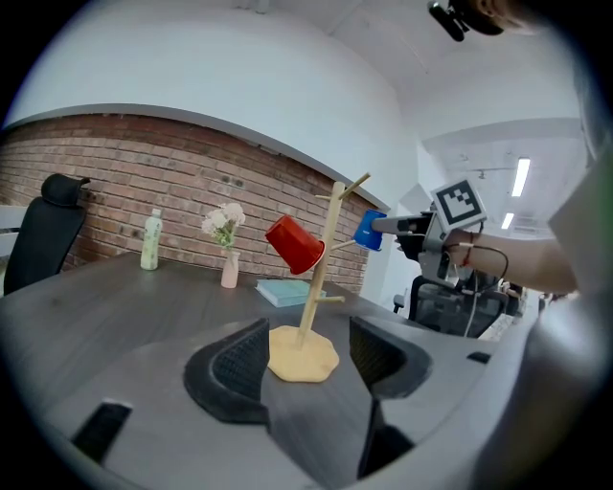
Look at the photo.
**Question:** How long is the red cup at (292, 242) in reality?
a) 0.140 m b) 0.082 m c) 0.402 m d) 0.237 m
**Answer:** b) 0.082 m

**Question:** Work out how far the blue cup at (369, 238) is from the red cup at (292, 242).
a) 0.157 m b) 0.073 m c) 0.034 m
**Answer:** a) 0.157 m

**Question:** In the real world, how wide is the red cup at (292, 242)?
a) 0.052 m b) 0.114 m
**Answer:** a) 0.052 m

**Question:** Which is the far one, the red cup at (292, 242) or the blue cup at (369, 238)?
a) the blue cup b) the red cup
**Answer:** a) the blue cup

